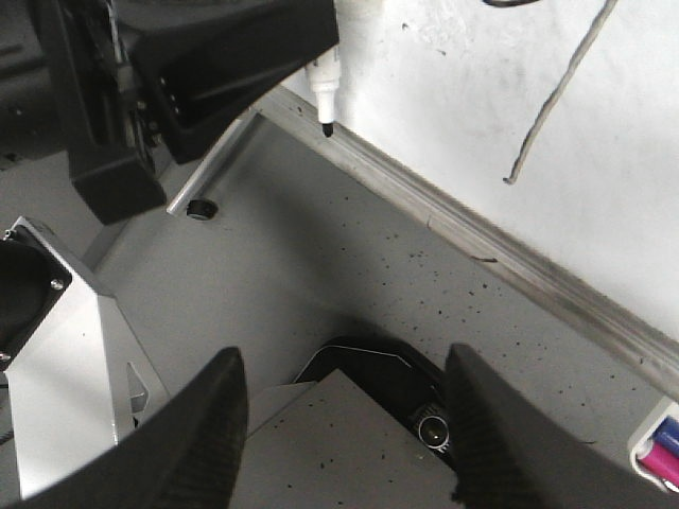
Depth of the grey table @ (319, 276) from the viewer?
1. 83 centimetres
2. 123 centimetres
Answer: 2.
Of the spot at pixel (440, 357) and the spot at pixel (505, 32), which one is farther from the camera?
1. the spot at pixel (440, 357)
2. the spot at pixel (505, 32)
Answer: 1.
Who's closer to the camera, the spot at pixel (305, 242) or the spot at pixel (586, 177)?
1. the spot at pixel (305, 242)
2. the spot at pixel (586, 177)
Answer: 2.
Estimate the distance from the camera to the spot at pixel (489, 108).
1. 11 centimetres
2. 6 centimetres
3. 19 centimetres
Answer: 3.
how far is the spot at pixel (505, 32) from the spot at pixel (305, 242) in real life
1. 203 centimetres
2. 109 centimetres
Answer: 2.
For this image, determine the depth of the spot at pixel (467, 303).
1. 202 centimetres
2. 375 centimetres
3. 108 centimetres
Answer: 3.
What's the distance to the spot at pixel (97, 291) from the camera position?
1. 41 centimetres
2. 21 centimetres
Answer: 1.
